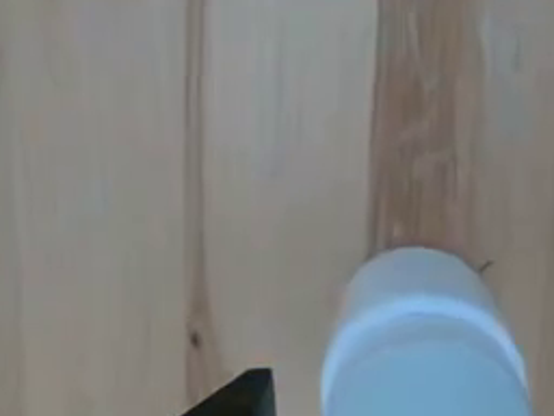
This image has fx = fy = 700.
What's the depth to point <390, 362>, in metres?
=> Around 0.110 metres
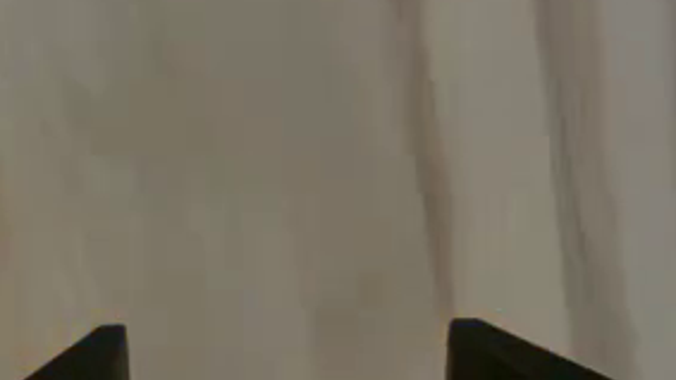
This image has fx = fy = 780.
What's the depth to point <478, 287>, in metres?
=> Around 0.289 metres
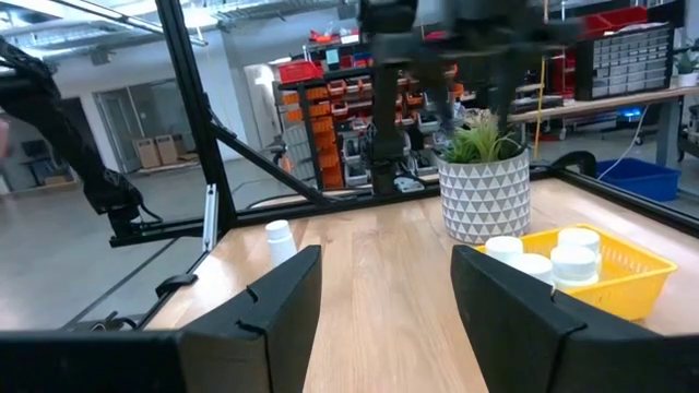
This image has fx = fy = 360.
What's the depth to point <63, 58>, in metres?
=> Around 4.640 metres
